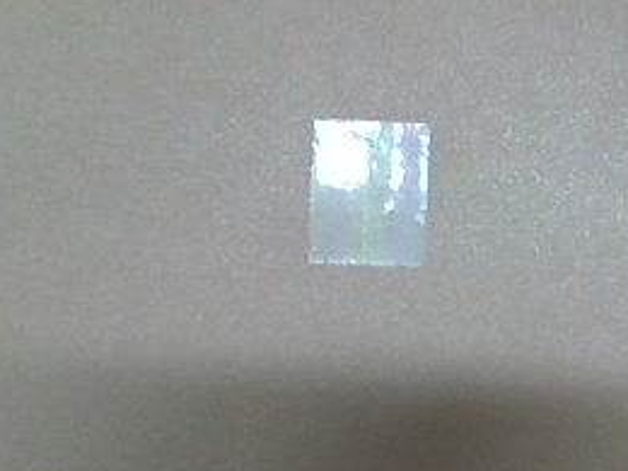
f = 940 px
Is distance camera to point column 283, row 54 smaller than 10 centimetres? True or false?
false
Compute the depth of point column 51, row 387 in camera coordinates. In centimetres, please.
19.9
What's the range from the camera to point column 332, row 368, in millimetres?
190
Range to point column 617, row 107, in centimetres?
18.3
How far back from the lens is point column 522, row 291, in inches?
7.3
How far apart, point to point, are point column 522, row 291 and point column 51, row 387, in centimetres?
9.8
